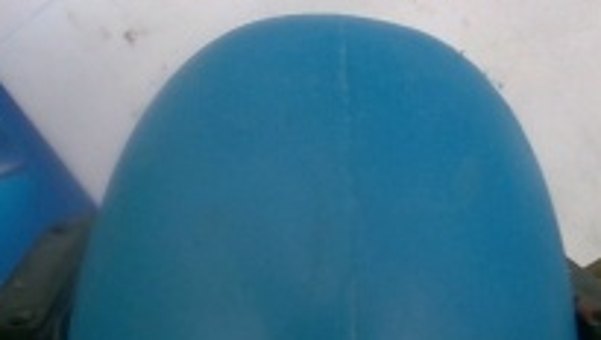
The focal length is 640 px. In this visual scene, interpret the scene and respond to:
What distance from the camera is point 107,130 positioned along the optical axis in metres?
0.363

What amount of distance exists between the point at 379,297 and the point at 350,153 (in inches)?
0.72

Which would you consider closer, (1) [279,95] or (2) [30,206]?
(1) [279,95]

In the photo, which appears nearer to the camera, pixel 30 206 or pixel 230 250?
pixel 230 250

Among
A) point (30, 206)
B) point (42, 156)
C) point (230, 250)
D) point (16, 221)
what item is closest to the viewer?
point (230, 250)

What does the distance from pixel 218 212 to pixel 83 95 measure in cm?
31.1

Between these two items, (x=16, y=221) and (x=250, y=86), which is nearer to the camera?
(x=250, y=86)

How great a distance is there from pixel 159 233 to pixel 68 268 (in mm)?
21

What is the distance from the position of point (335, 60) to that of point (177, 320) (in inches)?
1.65

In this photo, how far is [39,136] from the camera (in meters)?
0.356

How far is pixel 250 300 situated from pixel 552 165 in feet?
1.159

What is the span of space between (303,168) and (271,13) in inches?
11.62

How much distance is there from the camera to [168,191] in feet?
0.251

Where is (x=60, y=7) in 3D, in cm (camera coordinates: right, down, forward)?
(-13.4, -9.1, 34.7)

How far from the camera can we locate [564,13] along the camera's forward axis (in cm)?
37.1

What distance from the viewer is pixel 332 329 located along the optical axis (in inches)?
2.66

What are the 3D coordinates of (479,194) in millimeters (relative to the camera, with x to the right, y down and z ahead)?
(21, 3, 81)

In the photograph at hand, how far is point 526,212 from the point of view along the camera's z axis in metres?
0.084

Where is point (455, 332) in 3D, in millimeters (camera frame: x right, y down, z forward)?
(17, 18, 70)

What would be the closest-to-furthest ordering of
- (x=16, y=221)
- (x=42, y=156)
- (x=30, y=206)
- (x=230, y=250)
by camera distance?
1. (x=230, y=250)
2. (x=16, y=221)
3. (x=30, y=206)
4. (x=42, y=156)

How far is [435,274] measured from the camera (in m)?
0.073

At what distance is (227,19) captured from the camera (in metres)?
0.356

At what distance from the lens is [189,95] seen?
86mm
